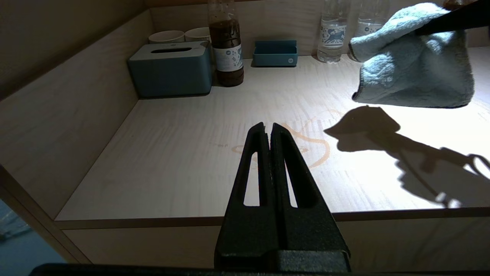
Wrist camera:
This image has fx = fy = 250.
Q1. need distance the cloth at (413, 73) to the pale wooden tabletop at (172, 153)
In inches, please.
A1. The 3D distance between the cloth at (413, 73) and the pale wooden tabletop at (172, 153) comes to 14.2 inches.

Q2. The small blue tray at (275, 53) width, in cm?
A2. In reality, the small blue tray at (275, 53) is 7.5 centimetres wide.

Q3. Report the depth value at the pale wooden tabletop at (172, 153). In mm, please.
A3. The distance from the camera to the pale wooden tabletop at (172, 153) is 415 millimetres.

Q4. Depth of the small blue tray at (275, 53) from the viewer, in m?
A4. Relative to the camera, the small blue tray at (275, 53) sits at a depth of 0.673 metres.

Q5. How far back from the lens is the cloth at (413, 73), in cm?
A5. Along the camera's viewing axis, the cloth at (413, 73) is 30.2 centimetres out.

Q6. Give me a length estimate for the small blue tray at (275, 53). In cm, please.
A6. The actual length of the small blue tray at (275, 53) is close to 12.0 centimetres.

